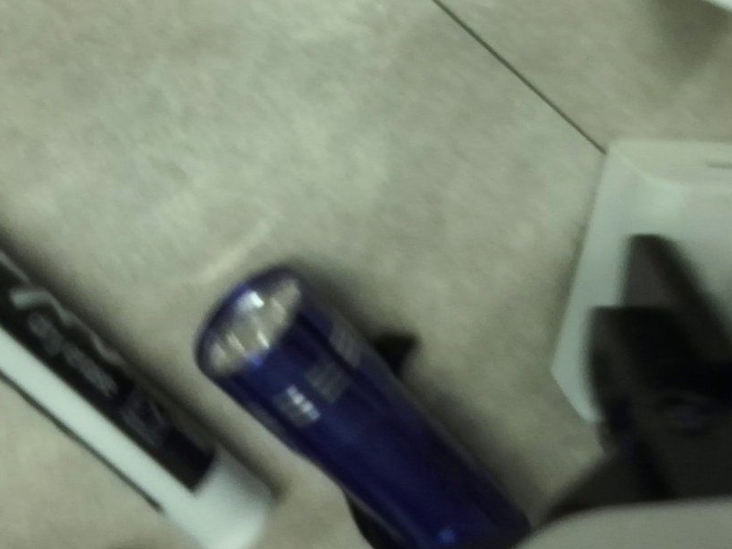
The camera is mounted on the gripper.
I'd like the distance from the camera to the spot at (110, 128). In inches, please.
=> 6.5
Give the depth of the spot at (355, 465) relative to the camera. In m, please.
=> 0.182
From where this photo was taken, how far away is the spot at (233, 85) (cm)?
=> 16.6
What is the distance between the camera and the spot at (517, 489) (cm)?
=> 22.7
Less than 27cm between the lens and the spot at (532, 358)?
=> yes
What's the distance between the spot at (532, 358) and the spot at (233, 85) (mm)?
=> 89
